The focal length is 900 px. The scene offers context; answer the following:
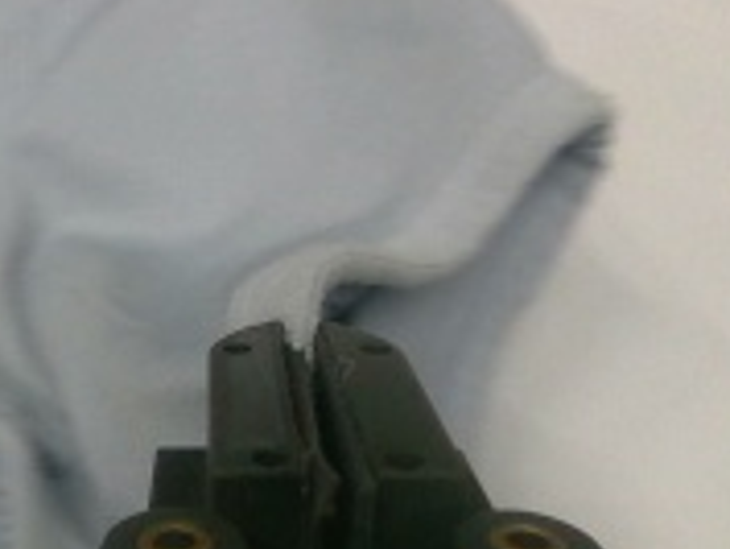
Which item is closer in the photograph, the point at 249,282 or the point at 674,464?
the point at 249,282

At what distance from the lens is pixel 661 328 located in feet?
0.77

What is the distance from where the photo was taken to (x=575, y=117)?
0.498ft

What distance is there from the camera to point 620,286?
0.791 ft

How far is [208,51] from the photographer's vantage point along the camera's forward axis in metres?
0.19

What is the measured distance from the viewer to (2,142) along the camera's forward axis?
193 millimetres

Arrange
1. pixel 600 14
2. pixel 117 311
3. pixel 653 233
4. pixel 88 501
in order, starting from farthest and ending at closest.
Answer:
pixel 600 14 > pixel 653 233 > pixel 117 311 > pixel 88 501

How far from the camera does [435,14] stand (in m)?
0.18

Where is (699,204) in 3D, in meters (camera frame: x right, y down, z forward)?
(0.088, -0.018, 0.262)

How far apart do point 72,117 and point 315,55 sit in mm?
55

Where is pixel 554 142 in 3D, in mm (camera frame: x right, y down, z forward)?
(29, -21, 152)

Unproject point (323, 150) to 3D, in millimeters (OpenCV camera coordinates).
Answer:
(-8, -23, 173)

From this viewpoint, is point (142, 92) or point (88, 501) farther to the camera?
point (142, 92)

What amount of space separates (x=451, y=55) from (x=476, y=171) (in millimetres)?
31

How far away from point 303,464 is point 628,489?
0.15 metres

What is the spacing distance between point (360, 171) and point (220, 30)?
0.05 meters

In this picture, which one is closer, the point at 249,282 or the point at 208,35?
the point at 249,282

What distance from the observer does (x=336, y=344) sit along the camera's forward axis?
10.0cm

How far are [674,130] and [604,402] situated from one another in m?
0.10

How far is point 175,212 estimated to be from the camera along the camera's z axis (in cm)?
17.9

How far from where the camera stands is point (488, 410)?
0.698ft

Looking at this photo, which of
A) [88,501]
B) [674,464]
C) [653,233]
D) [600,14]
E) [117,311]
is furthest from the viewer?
[600,14]
